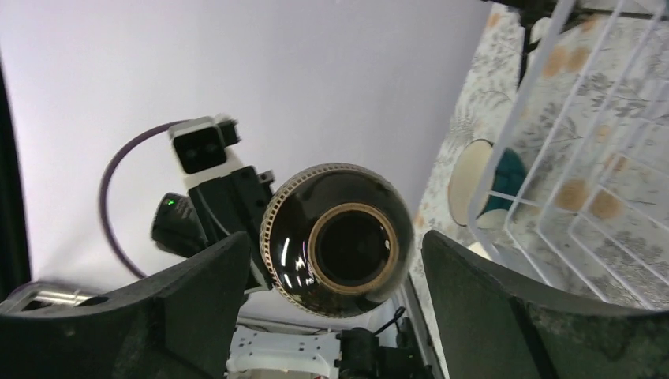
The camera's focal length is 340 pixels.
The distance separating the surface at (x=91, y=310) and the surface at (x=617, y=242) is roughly fourteen inches.
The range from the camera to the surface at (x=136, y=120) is twenty-nine inches.
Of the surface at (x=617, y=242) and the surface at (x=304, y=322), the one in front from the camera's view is the surface at (x=617, y=242).
